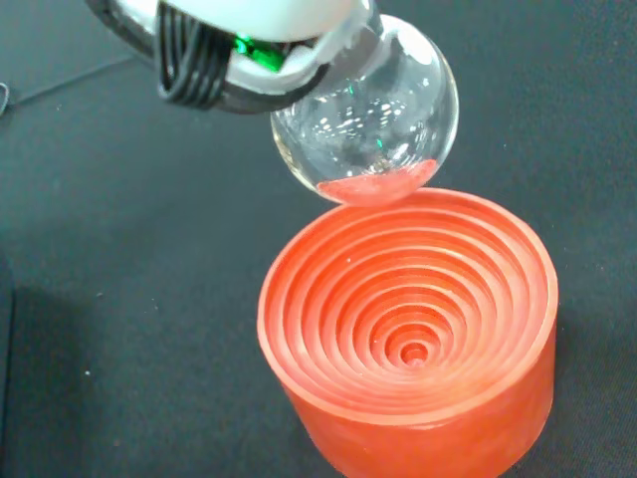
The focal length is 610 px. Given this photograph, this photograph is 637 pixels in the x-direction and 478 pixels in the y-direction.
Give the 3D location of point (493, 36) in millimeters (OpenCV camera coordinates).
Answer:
(110, -131, 393)

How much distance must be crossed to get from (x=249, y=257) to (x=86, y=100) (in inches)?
9.55

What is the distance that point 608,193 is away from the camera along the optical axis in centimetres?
27.8

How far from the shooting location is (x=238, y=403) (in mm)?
246

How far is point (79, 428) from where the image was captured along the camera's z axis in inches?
10.07

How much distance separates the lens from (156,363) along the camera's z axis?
0.270 metres

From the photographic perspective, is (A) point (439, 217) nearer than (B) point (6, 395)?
Yes

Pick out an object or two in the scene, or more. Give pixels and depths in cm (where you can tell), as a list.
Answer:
- red ribbed stand (413, 329): 23.3 cm
- clear round-bottom flask (370, 118)

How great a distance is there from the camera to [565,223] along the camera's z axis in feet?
0.891

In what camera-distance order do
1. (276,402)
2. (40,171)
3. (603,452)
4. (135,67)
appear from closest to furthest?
1. (603,452)
2. (276,402)
3. (40,171)
4. (135,67)

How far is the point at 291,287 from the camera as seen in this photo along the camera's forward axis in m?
0.218

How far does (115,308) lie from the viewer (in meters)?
0.302

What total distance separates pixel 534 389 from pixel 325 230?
0.090 m

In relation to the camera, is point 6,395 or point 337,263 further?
point 6,395

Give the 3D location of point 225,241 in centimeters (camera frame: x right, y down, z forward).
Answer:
(-5.0, 0.1, 31.7)

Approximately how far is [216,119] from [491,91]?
0.175m

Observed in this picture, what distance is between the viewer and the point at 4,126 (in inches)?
18.23

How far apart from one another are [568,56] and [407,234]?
0.659 feet
